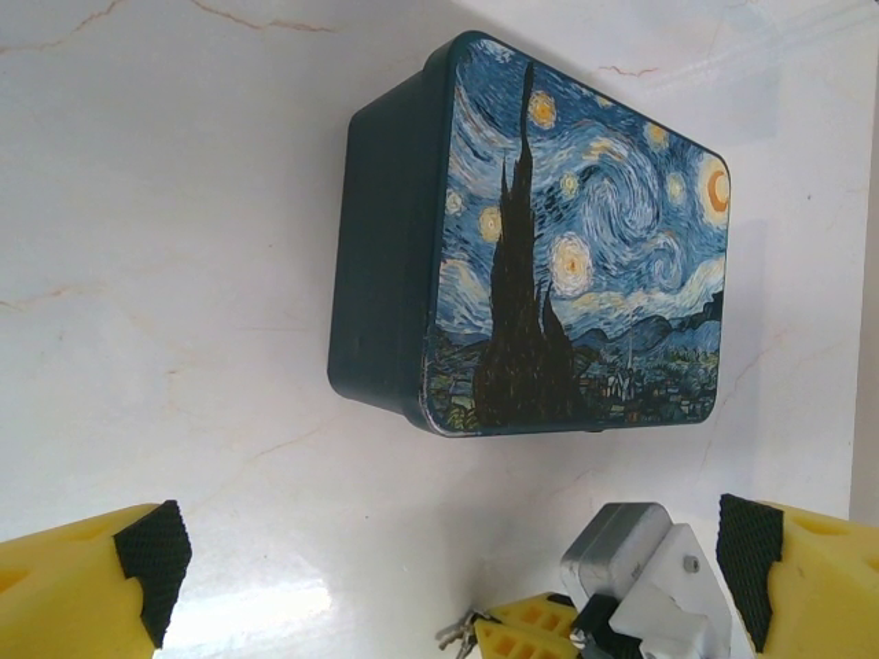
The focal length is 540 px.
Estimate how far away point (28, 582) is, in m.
0.067
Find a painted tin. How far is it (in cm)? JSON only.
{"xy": [577, 247], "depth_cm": 19.8}
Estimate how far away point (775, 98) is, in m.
0.454
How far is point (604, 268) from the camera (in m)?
0.207
